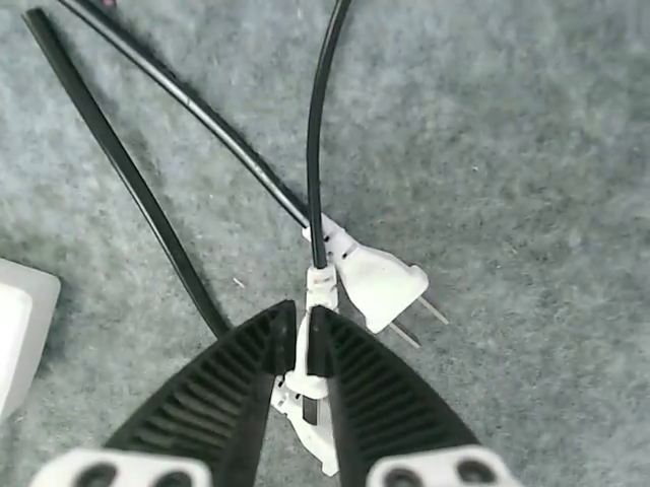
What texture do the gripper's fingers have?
They have a row of parallel ridges running across them.
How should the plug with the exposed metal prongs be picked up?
Grip it by its plastic body rather than by the thin prongs or by pulling on the cord.
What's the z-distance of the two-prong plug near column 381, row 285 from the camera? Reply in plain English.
That's 0.141 metres.
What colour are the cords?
Black
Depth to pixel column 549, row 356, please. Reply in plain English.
The camera is 0.161 metres from pixel column 549, row 356.
